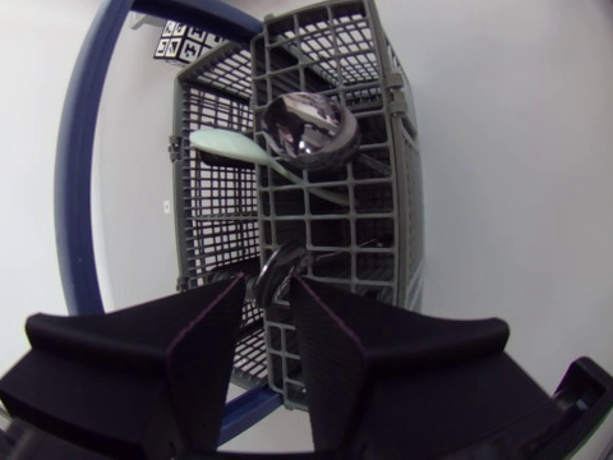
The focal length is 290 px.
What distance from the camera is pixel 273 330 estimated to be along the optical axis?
154 millimetres

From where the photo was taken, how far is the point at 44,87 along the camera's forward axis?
1.211 ft

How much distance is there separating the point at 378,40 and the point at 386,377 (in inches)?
5.02

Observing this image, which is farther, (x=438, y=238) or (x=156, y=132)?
(x=156, y=132)

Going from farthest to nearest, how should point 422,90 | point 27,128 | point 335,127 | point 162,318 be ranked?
point 27,128 → point 422,90 → point 335,127 → point 162,318

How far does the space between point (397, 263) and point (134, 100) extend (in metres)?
0.509

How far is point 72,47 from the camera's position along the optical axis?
16.18 inches

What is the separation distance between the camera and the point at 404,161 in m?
0.114

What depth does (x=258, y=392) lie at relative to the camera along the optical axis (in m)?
0.154

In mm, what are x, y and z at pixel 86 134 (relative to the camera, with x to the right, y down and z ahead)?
(-65, -28, 65)

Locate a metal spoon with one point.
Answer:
[305, 127]

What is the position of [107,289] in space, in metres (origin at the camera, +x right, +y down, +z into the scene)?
(-0.425, 0.139, 0.514)

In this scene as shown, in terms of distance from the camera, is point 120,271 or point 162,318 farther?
point 120,271

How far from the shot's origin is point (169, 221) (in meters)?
0.377

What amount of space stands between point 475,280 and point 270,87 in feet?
0.673

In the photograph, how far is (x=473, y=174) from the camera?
197 millimetres

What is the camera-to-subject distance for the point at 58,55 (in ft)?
1.257

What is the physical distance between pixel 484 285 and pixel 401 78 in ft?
0.581
